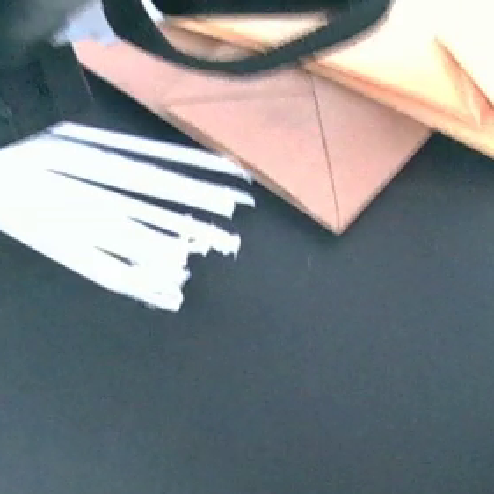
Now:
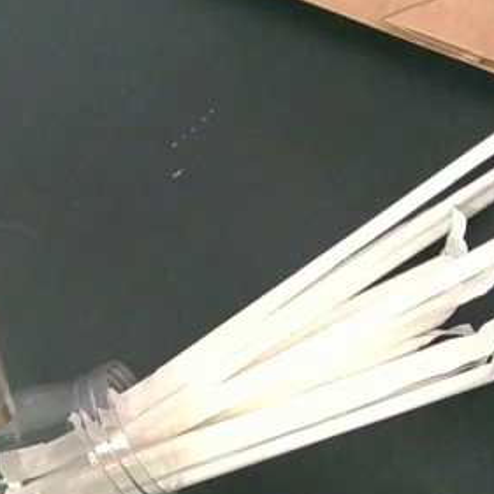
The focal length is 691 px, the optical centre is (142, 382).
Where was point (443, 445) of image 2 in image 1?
out of view
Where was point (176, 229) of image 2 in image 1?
out of view
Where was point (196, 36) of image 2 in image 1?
out of view
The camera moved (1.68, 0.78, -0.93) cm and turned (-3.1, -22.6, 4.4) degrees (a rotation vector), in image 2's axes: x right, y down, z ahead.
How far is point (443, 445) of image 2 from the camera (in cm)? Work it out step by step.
Match in image 1: out of view, so can't triangulate
Estimated depth ≈ 26.4 cm
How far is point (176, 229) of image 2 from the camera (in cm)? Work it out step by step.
Match in image 1: out of view, so can't triangulate
Estimated depth ≈ 35.8 cm
